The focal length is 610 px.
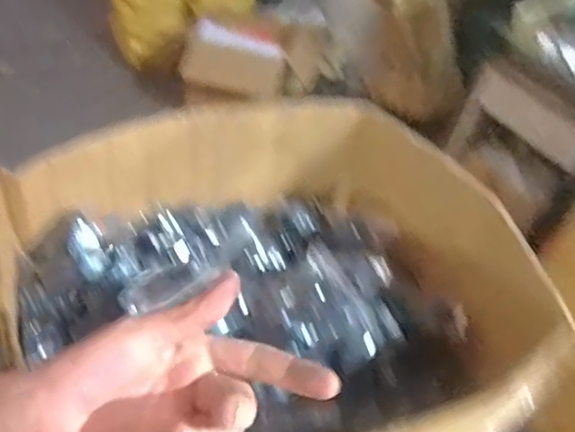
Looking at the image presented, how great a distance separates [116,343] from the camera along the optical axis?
30.5 cm

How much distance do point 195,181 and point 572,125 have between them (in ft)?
3.262

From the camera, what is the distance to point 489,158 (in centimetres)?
154.1

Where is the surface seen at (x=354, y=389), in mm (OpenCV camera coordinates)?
(65, 178, 629)

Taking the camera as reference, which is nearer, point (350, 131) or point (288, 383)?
point (288, 383)

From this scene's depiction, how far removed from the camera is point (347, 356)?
0.610 m

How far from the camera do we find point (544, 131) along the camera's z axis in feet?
4.821

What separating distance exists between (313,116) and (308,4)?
6.681 ft

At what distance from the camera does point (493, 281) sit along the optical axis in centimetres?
68.4

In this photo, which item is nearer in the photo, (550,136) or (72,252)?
(72,252)

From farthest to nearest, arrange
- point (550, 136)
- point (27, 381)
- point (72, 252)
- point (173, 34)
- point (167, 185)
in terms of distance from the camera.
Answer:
point (173, 34)
point (550, 136)
point (167, 185)
point (72, 252)
point (27, 381)

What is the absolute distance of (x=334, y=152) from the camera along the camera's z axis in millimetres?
746

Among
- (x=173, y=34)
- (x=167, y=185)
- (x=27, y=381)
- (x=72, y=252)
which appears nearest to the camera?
(x=27, y=381)

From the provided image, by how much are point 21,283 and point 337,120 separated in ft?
1.297

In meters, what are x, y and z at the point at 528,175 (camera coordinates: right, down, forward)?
(0.509, -0.081, 1.469)

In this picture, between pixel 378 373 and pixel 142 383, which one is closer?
pixel 142 383

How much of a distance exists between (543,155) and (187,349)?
1289mm

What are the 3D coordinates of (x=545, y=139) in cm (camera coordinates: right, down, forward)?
(53.6, -15.6, 146.1)

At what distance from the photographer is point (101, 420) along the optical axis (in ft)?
0.989

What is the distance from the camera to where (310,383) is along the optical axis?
30.8 centimetres

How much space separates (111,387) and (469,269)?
0.483m

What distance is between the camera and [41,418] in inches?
11.83

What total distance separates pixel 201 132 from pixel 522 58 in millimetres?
1052
